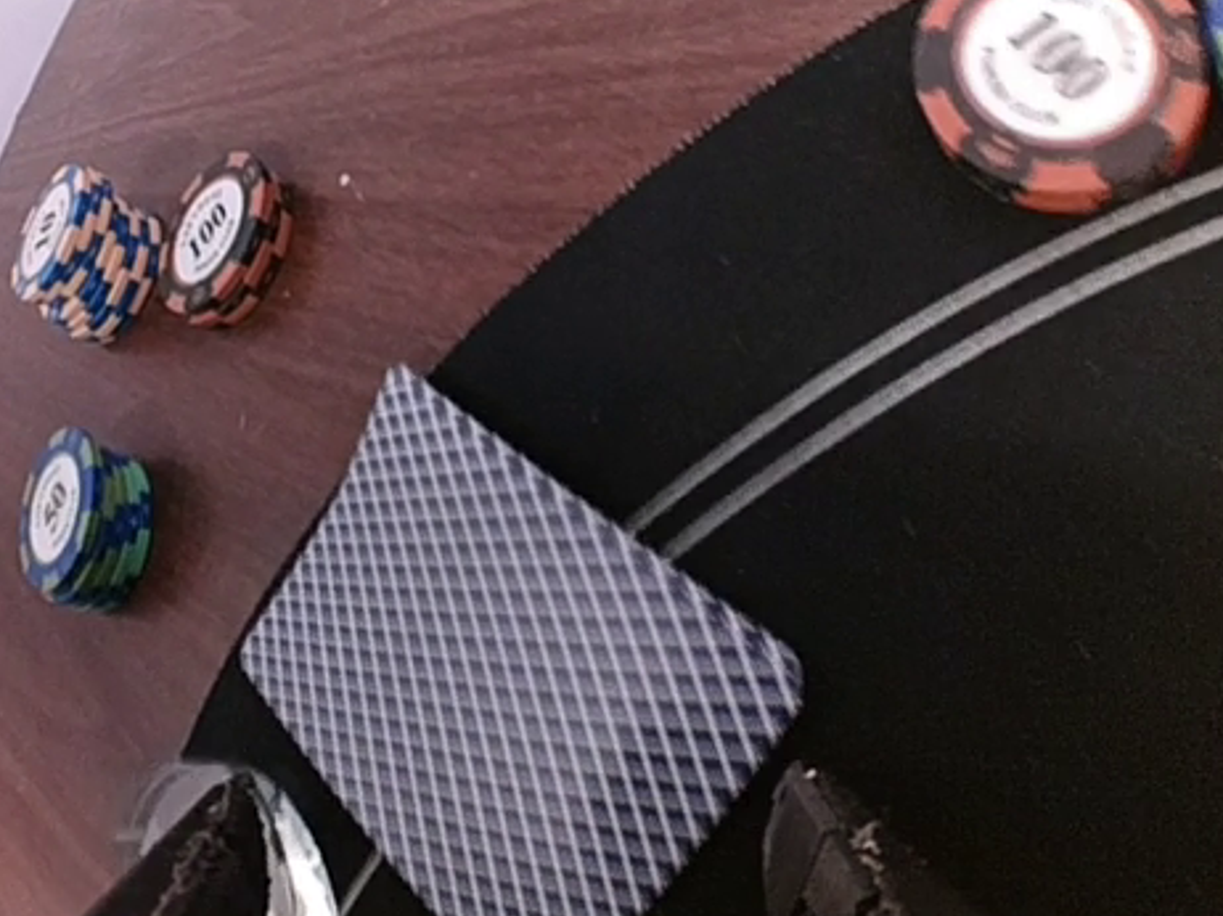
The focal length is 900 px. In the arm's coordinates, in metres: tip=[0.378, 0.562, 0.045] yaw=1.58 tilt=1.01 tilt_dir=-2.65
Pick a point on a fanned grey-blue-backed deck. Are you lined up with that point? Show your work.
Fanned grey-blue-backed deck: pixel (536, 713)
Where the gripper would land if lowered straight down: (613, 815)
Offset right in the image ~ -0.012 m
Offset up in the image ~ 0.014 m
Image right, in the arm's axes = (cos(yaw), sin(yaw)) = (cos(1.58), sin(1.58)) = (-0.009, 1.000)
Image up, in the arm's axes = (-sin(yaw), cos(yaw)) = (-1.000, -0.009)
Move = offset right * image right + offset up * image up = -0.012 * (-0.009, 1.000) + 0.014 * (-1.000, -0.009) = (-0.014, -0.012) m
Target = tip + move = (0.378, 0.562) + (-0.014, -0.012) = (0.364, 0.550) m
Distance to move = sqrt((-0.014)**2 + (-0.012)**2) = 0.018 m
Lined up (within 0.02 m)? 0.018 < 0.02, so yes
